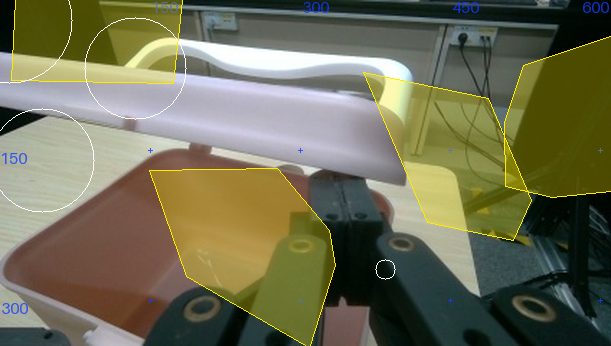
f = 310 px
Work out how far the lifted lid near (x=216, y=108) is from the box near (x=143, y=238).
The distance of the lifted lid near (x=216, y=108) from the box near (x=143, y=238) is about 24 centimetres.
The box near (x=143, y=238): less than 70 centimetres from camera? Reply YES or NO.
YES
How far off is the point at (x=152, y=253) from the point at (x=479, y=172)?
The vector from the point at (x=479, y=172) to the point at (x=152, y=253) has a length of 157 centimetres.
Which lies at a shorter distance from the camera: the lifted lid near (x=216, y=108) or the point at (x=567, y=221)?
Weighing the lifted lid near (x=216, y=108) against the point at (x=567, y=221) for camera distance, the nearer is the lifted lid near (x=216, y=108).
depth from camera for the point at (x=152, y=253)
The distance between the camera and the point at (x=152, y=253) comes out to 30 centimetres.
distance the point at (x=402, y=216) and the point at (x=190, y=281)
The straight-line distance between the point at (x=402, y=216) and the point at (x=190, y=281) is 26 centimetres.
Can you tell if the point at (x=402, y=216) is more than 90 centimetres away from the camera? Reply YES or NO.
NO
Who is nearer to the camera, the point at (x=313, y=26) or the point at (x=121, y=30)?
Between the point at (x=313, y=26) and the point at (x=121, y=30), the lens is nearest to the point at (x=313, y=26).
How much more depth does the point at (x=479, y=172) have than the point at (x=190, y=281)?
The offset in depth of the point at (x=479, y=172) relative to the point at (x=190, y=281) is 120 centimetres.
